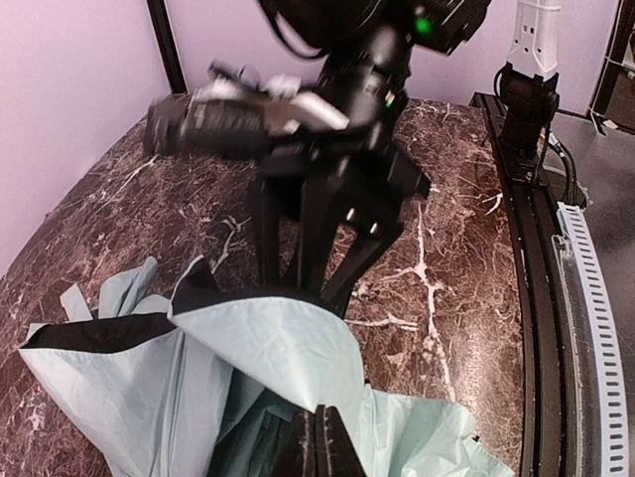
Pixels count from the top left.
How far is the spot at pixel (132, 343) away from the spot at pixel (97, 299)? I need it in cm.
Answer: about 19 cm
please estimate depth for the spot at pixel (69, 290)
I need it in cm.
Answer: about 36 cm
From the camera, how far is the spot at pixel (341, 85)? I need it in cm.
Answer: about 18 cm
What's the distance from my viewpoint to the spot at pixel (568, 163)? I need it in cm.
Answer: about 42 cm
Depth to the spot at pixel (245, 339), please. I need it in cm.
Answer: about 10 cm
